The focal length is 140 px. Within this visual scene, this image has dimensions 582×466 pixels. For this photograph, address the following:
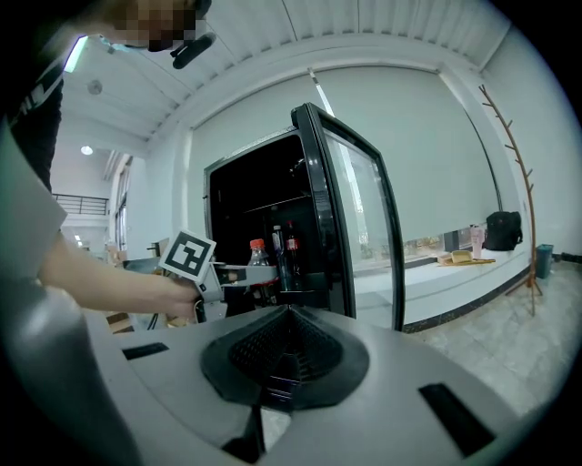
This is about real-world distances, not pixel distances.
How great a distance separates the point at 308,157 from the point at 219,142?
5.320ft

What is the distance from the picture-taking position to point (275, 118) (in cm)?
111.0

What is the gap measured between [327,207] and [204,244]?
0.206 meters

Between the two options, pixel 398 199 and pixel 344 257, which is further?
pixel 398 199

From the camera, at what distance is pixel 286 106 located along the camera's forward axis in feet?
3.545

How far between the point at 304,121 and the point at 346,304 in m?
0.375

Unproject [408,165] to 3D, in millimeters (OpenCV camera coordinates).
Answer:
(930, -545, 809)

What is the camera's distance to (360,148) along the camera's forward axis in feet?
1.222

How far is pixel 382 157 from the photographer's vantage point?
1.428ft

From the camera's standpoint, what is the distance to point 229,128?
1.263 meters

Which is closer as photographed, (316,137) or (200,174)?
(316,137)

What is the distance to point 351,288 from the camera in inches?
8.53

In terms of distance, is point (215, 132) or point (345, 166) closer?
point (345, 166)

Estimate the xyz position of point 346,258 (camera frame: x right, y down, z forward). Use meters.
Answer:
(0.095, 0.041, 0.219)

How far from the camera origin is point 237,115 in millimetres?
1242

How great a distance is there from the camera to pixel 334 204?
221mm

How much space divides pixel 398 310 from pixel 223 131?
2.116 m
